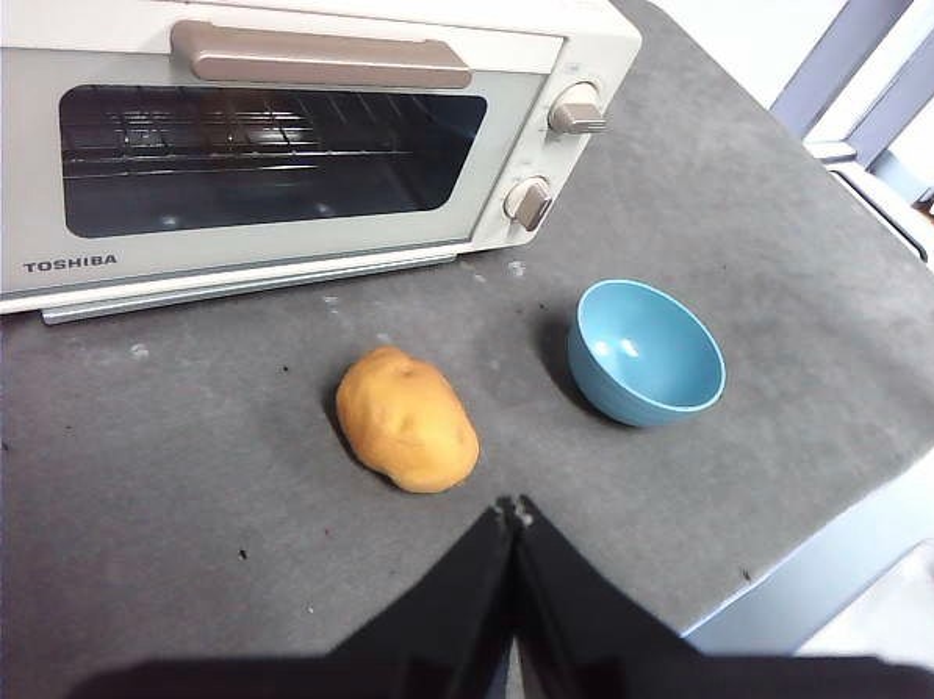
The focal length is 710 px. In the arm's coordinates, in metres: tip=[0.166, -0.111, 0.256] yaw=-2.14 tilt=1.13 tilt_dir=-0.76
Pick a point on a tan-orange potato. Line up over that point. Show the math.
Tan-orange potato: at (409, 418)
Where the gripper would land: below the picture
Gap right in the picture ≈ 0.017 m
Gap up in the picture ≈ 0.187 m
Picture right, in the arm's axes = (cos(yaw), sin(yaw)) = (cos(-2.14), sin(-2.14)) = (-0.539, -0.842)
Picture up, in the arm's axes = (-sin(yaw), cos(yaw)) = (0.842, -0.539)
Move = gap right · picture right + gap up · picture up = 0.017 · (-0.539, -0.842) + 0.187 · (0.842, -0.539) = (0.148, -0.115) m
Target = tip + move = (0.166, -0.111) + (0.148, -0.115) = (0.314, -0.226) m
Length of the move = √(0.148² + (-0.115)²) = 0.187 m
Lined up already (within 0.02 m)? 0.187 ≥ 0.02, so no
